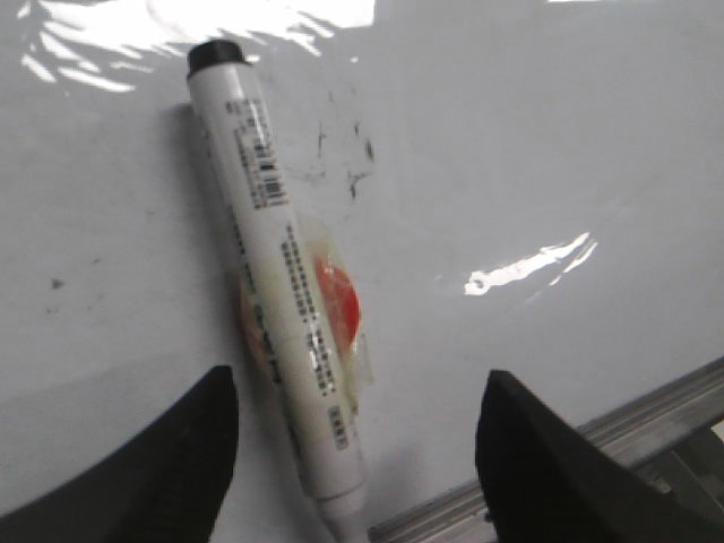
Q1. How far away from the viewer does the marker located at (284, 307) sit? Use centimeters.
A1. Around 12.7cm

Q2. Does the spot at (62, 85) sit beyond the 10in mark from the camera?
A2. No

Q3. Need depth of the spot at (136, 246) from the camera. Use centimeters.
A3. Around 13.6cm

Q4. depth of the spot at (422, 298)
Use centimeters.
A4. Around 16.8cm

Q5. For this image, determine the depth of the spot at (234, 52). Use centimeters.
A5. Around 13.0cm

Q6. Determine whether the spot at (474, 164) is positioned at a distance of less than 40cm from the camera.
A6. Yes

